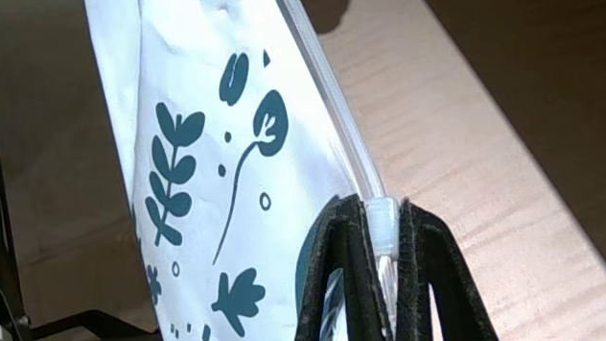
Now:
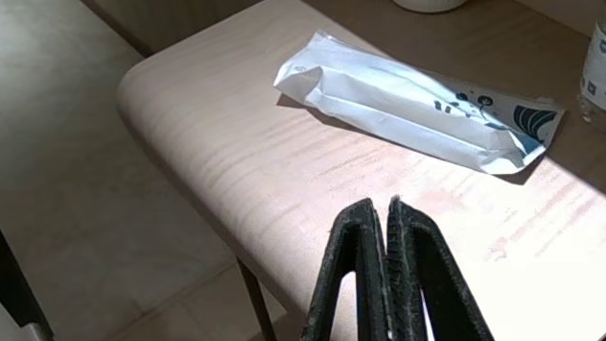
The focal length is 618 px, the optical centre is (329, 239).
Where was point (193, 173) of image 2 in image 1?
hidden
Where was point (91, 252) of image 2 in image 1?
hidden
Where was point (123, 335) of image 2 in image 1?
hidden
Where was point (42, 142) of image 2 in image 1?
out of view
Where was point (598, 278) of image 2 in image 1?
out of view
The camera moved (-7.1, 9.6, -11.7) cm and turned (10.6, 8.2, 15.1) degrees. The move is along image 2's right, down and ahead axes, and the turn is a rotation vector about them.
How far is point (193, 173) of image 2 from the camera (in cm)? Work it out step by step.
Same point in image 1: hidden, so can't triangulate
Estimated depth ≈ 52.8 cm
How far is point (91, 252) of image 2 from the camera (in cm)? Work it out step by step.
Same point in image 1: hidden, so can't triangulate
Estimated depth ≈ 164.6 cm
